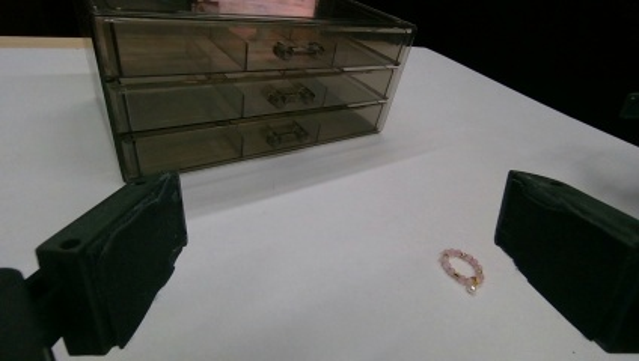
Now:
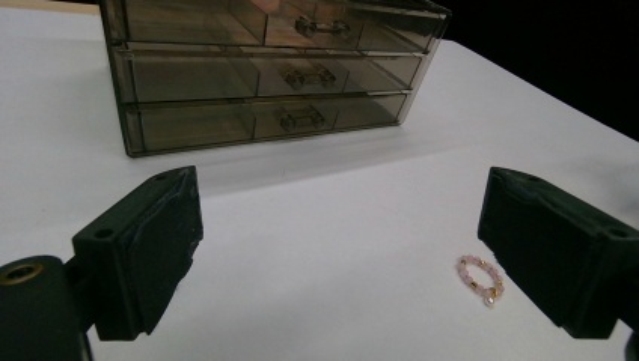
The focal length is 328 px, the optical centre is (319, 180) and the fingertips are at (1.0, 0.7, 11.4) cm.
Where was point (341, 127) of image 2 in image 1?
[324, 139]
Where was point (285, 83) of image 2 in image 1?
[268, 103]
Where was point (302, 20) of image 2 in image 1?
[279, 45]
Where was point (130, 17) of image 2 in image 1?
[122, 56]
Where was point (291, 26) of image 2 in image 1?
[270, 51]
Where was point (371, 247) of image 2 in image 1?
[360, 250]
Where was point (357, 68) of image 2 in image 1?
[336, 83]
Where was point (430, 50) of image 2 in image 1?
[400, 62]
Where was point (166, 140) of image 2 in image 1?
[160, 165]
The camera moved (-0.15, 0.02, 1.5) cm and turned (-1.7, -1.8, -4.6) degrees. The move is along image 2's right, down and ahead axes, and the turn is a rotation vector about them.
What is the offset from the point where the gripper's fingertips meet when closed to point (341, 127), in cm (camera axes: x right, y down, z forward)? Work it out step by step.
Same point in image 1: (324, 139)
Lens distortion: small
Without the rotation = (324, 139) rotated by (1.7, 1.8, 4.6) degrees = (338, 130)
Disparity in x = 338 − 341 = -3 px, too small to triangulate
Estimated depth ≈ 27.7 cm
Right of the camera = (x − centre x) × depth / focal length = (341 − 319) × 27.7 / 328 = 1.9 cm
Down from the camera = (y − centre y) × depth / focal length = (127 − 180) × 27.7 / 328 = -4.5 cm
From the fingertips = (right, down, depth) − fingertips = (1.9, -4.5, 27.7) − (1.0, 0.7, 11.4) = (0.9, -5.2, 16.3) cm
Between the fingers? no
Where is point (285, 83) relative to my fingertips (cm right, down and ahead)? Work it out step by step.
Same point in image 1: (268, 103)
Lens distortion: small
Without the rotation = (268, 103) rotated by (1.7, 1.8, 4.6) degrees = (285, 90)
Disparity in y = 90 − 83 = 7 px, too small to triangulate
Estimated depth ≈ 22.1 cm
Right of the camera = (x − centre x) × depth / focal length = (285 − 319) × 22.1 / 328 = -2.3 cm
Down from the camera = (y − centre y) × depth / focal length = (83 − 180) × 22.1 / 328 = -6.5 cm
From the fingertips = (right, down, depth) − fingertips = (-2.3, -6.5, 22.1) − (1.0, 0.7, 11.4) = (-3.3, -7.2, 10.7) cm
Between the fingers? no
